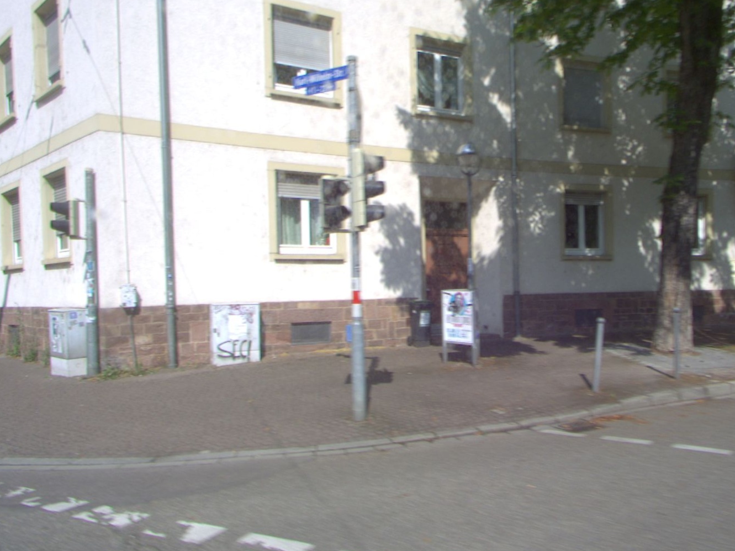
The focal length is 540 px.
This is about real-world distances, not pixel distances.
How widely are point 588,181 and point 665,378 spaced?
6.53 meters

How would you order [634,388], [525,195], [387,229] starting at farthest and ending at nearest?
[525,195]
[387,229]
[634,388]

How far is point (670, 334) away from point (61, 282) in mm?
11333

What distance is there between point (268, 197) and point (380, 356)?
3.57 m

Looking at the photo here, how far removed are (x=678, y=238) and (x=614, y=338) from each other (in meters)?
3.07

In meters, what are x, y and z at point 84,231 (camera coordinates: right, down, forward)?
(-4.81, -0.71, 10.02)

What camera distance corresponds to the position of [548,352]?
9884 millimetres

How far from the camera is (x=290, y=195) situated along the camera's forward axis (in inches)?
439

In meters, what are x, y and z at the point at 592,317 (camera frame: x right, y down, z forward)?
(5.56, 0.99, 12.84)

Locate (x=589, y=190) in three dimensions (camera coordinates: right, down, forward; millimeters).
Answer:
(5438, -2010, 12829)

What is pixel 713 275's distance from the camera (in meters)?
13.3

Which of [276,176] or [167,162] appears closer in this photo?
[167,162]

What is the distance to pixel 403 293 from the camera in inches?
455

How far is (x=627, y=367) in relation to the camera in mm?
8299

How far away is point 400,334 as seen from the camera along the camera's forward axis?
37.5 ft

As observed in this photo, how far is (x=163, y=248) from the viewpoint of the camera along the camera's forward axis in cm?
983

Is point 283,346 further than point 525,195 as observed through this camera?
No

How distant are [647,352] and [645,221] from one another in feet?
16.2

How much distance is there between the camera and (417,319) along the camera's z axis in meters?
11.2

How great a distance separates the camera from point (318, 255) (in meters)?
10.9

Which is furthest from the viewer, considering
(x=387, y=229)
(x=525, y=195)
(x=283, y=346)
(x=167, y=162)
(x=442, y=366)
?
(x=525, y=195)

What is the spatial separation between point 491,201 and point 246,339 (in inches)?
246

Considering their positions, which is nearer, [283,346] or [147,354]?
[147,354]
